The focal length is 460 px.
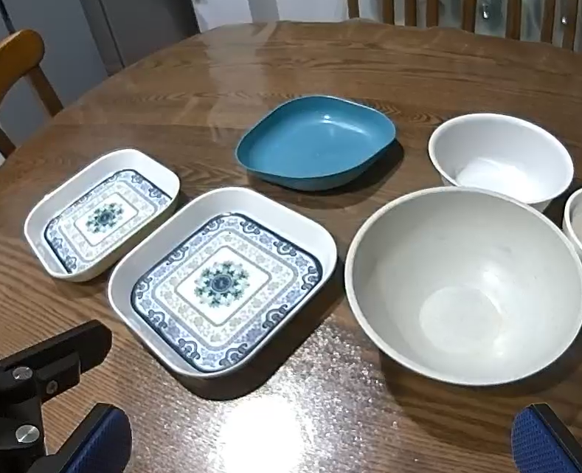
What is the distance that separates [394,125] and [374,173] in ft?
0.17

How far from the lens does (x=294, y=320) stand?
0.30 metres

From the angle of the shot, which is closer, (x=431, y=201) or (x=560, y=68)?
(x=431, y=201)

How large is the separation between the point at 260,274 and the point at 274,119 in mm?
187

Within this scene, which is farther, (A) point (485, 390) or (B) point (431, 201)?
(B) point (431, 201)

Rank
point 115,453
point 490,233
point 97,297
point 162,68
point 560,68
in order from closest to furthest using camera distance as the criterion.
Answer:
1. point 115,453
2. point 490,233
3. point 97,297
4. point 560,68
5. point 162,68

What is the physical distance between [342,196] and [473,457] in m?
0.23

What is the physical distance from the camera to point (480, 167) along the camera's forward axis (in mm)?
371

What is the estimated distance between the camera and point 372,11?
133.8cm

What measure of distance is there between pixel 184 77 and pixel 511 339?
21.84 inches

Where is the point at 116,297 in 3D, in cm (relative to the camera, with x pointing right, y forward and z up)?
(-13.3, 32.5, -4.4)

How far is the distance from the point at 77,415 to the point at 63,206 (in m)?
0.25

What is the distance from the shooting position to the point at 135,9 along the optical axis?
1.29 m

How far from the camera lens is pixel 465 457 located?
0.22m

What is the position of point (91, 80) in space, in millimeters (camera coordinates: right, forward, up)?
(-641, 1303, 506)

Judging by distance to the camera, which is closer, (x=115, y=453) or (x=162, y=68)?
(x=115, y=453)

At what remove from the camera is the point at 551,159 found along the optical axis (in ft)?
1.06

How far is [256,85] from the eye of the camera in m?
0.56

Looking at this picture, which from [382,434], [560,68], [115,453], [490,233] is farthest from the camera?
[560,68]

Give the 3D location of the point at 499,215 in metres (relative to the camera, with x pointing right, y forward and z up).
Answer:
(0.137, 0.277, 0.015)

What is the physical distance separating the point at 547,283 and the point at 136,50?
56.88 inches

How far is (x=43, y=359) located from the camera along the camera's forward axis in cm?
13.3

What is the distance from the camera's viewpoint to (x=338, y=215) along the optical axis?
0.37m
